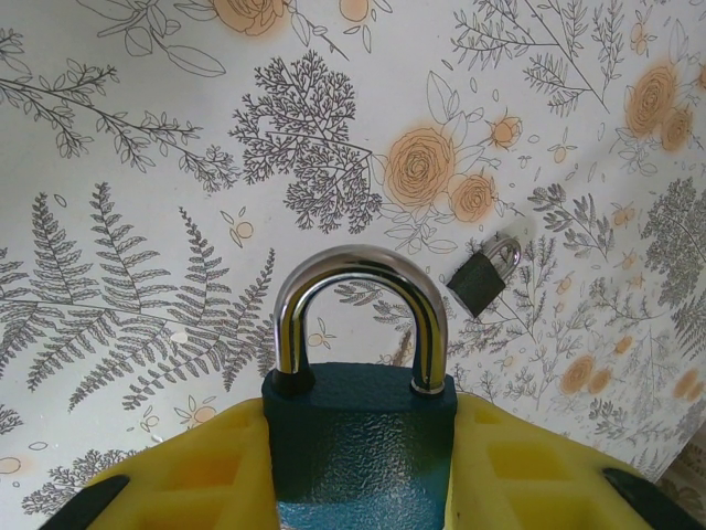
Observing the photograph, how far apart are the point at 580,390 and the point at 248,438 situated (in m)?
0.384

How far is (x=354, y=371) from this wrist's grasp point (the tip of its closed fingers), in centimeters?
1.3

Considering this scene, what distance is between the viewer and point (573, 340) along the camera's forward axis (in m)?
0.342

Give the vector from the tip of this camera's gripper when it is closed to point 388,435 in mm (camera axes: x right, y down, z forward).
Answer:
(4, -3, -14)

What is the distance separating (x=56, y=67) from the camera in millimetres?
139

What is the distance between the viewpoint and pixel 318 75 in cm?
17.6

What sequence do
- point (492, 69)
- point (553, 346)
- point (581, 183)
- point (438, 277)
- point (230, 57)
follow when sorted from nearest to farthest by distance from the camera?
point (230, 57), point (492, 69), point (438, 277), point (581, 183), point (553, 346)

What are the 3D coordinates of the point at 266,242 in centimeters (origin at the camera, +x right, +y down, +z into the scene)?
(-4.1, -1.1, 19.5)

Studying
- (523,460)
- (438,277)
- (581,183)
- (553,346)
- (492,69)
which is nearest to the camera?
(523,460)

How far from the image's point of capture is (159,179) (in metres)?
0.166

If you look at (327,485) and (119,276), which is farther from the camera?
(119,276)

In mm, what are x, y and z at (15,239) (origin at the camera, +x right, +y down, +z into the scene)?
(-123, -10, 153)

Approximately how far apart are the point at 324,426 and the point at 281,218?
12.9cm

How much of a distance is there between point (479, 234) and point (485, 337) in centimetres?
8.0

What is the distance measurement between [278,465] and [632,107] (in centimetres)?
29.5

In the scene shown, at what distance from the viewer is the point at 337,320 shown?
23.0cm

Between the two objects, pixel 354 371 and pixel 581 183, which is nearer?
pixel 354 371

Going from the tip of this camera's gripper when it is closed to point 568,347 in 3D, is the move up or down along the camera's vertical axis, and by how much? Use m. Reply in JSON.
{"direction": "down", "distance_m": 0.031}

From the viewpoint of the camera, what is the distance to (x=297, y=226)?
199 millimetres

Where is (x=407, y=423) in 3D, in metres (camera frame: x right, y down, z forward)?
(0.009, 0.029, 0.080)

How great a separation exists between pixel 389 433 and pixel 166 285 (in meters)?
0.138

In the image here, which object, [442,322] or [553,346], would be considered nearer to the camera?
[442,322]

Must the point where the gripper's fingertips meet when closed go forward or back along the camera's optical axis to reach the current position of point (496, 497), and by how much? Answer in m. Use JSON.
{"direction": "back", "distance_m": 0.035}

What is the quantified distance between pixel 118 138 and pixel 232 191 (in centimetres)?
4.5

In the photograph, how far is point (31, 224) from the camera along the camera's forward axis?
0.153 meters

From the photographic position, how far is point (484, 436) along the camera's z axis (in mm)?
73

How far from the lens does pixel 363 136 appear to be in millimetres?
196
